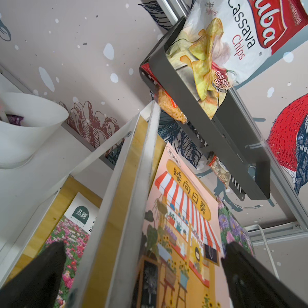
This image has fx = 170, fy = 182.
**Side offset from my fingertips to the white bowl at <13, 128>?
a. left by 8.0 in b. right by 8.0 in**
a

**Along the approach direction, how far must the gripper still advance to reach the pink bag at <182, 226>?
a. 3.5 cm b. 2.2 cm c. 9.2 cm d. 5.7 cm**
d

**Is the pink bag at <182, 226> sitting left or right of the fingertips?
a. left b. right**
b

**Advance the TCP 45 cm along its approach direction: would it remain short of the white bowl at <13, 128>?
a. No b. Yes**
a

